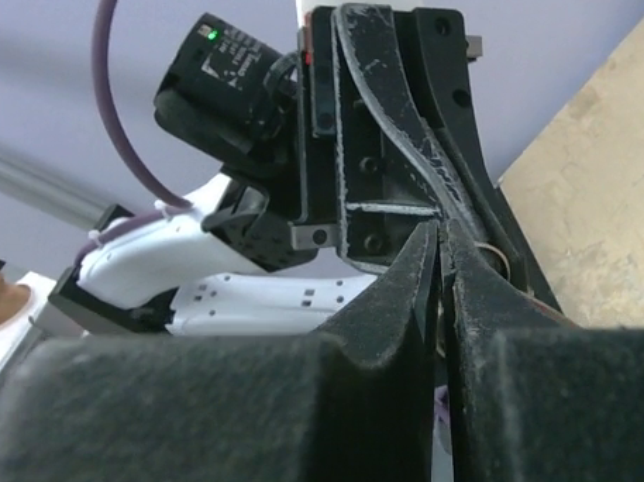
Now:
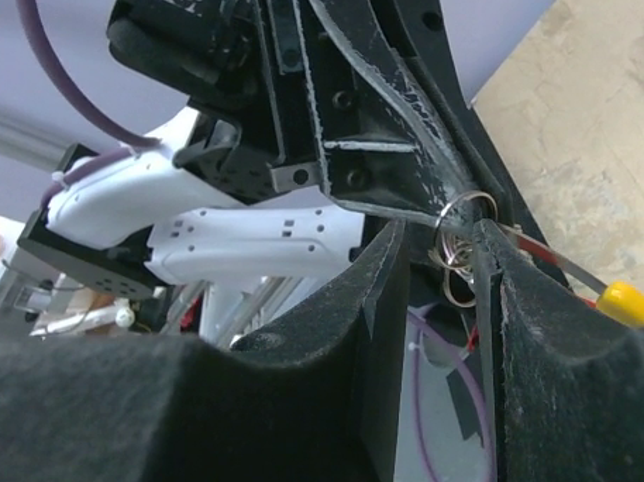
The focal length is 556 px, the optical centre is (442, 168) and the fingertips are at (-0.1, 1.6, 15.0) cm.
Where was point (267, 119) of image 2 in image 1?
[294, 184]
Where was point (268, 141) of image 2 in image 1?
[293, 210]
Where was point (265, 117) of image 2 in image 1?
[292, 185]
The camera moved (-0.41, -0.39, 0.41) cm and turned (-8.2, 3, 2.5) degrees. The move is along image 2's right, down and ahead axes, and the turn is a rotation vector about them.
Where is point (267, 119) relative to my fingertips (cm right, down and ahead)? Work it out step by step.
Match in image 1: (294, 184)
Lens distortion: small
With the camera's turn undone = (294, 184) rotated by (8.2, -3, -2.5) degrees = (261, 111)
Disparity in y = 111 − 119 = -8 px, too small to triangulate
Depth by eye ≈ 30.9 cm
Right of the camera = (x − centre x) × depth / focal length = (267 − 442) × 30.9 / 556 = -9.7 cm
Down from the camera = (y − centre y) × depth / focal length = (119 − 168) × 30.9 / 556 = -2.7 cm
Offset = (right, down, depth) − fingertips = (-9.7, -2.7, 30.9) − (-0.1, 1.6, 15.0) = (-9.6, -4.3, 15.9) cm
Is that point where the fingertips would close? no
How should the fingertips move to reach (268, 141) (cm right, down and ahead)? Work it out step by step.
Match in image 1: (293, 210)
Lens distortion: small
With the camera's turn undone = (293, 210) rotated by (8.2, -3, -2.5) degrees = (262, 138)
Disparity in x = 262 − 268 = -6 px, too small to triangulate
Depth by eye ≈ 30.8 cm
Right of the camera = (x − centre x) × depth / focal length = (268 − 442) × 30.8 / 556 = -9.6 cm
Down from the camera = (y − centre y) × depth / focal length = (141 − 168) × 30.8 / 556 = -1.5 cm
Offset = (right, down, depth) − fingertips = (-9.6, -1.5, 30.8) − (-0.1, 1.6, 15.0) = (-9.5, -3.1, 15.8) cm
Is that point where the fingertips would close? no
